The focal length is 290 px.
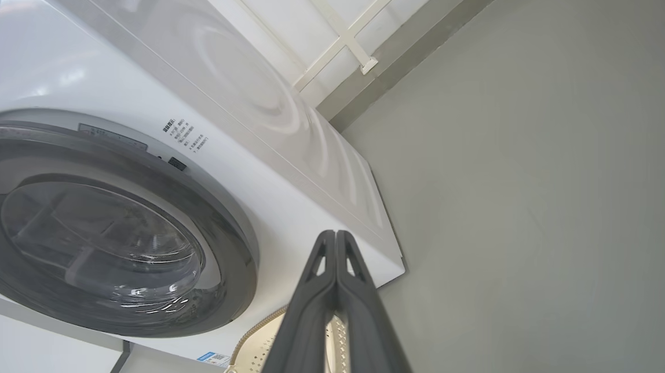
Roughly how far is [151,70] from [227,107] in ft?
0.313

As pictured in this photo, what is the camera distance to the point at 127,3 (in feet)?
1.090

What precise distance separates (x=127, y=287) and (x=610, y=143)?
2.764 ft

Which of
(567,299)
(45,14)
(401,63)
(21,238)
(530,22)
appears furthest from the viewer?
(401,63)

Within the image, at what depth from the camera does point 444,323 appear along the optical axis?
44.1cm

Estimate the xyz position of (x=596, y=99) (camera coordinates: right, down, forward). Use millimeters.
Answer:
(440, -146, 466)

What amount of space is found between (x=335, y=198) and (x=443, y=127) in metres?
0.398

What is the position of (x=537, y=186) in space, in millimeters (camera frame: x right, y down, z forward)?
(332, 0, 460)

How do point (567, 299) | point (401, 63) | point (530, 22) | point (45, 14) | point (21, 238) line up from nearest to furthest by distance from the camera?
1. point (45, 14)
2. point (567, 299)
3. point (21, 238)
4. point (530, 22)
5. point (401, 63)

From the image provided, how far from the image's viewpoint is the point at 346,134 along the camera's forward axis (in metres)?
1.081

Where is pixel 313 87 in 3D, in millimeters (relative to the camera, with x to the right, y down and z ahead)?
(-76, -387, 1107)

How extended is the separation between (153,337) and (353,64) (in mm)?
1025

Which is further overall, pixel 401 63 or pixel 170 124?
pixel 401 63

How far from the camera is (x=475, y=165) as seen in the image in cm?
57.7

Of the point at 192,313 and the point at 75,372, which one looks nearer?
the point at 192,313

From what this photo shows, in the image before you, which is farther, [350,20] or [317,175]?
[350,20]

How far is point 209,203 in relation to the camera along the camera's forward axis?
339mm

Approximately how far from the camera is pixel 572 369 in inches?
12.06

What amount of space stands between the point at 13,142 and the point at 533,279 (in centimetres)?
63.9

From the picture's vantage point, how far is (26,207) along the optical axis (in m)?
0.363

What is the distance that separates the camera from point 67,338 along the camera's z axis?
4.152ft

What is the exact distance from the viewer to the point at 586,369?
298mm

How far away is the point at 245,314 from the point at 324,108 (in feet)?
2.607
